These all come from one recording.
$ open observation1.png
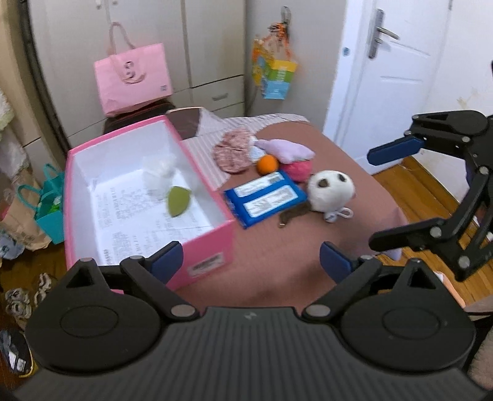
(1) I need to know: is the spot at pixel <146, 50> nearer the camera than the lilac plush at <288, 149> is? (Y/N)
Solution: N.
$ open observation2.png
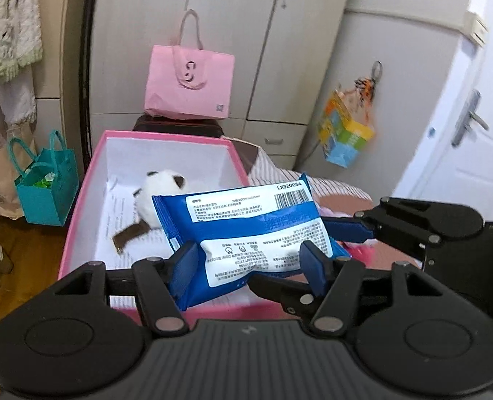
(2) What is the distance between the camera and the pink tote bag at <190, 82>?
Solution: The estimated depth of the pink tote bag at <190, 82> from the camera is 899 mm.
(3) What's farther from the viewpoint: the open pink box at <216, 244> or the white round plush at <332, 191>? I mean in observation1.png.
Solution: Checking the open pink box at <216, 244> against the white round plush at <332, 191>, the farther from the camera turns out to be the white round plush.
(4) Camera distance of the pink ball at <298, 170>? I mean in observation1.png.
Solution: The camera is separated from the pink ball at <298, 170> by 425 mm.
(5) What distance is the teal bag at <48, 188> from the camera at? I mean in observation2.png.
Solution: The depth of the teal bag at <48, 188> is 757 mm.
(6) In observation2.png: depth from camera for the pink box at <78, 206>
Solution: The pink box at <78, 206> lies at roughly 238 mm from the camera.
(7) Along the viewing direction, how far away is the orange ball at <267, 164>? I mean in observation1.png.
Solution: Relative to the camera, the orange ball at <267, 164> sits at a depth of 432 mm.
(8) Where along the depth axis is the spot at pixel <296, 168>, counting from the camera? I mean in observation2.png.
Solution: The spot at pixel <296, 168> has a depth from the camera of 1512 mm.
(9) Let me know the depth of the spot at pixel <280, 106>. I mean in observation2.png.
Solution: The photo places the spot at pixel <280, 106> at a depth of 1215 mm.
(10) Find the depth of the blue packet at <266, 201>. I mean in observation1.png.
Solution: Looking through the camera, the blue packet at <266, 201> is about 394 mm away.
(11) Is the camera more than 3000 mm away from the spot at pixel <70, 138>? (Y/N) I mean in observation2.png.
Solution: N.
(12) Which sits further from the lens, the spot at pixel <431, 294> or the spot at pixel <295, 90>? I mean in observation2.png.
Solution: Between the spot at pixel <295, 90> and the spot at pixel <431, 294>, the one lying at greater depth is the spot at pixel <295, 90>.
